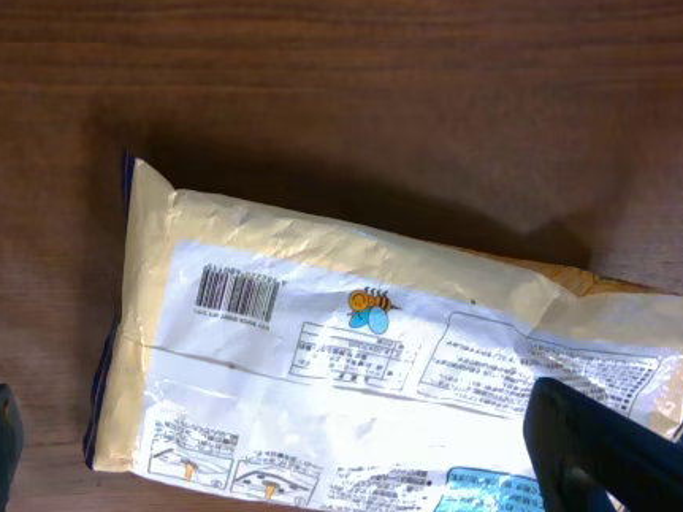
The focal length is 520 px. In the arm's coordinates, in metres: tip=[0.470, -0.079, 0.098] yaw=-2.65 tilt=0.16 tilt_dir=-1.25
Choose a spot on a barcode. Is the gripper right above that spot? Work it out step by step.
Barcode: at (235, 290)
Going straight down, the gripper lands at: (269, 268)
Offset right in the picture ~ -0.011 m
Offset up in the picture ~ -0.008 m
Picture right, in the arm's axes = (cos(yaw), sin(yaw)) = (cos(-2.65), sin(-2.65)) = (-0.882, -0.472)
Picture up, in the arm's axes = (-sin(yaw), cos(yaw)) = (0.472, -0.882)
Move = offset right * picture right + offset up * picture up = -0.011 * (-0.882, -0.472) + (-0.008) * (0.472, -0.882) = (0.006, 0.012) m
New position = tip + move = (0.470, -0.079) + (0.006, 0.012) = (0.476, -0.067) m
Length of the move = sqrt(0.006**2 + 0.012**2) = 0.013 m
Lined up (within 0.02 m)? 0.013 < 0.02, so yes
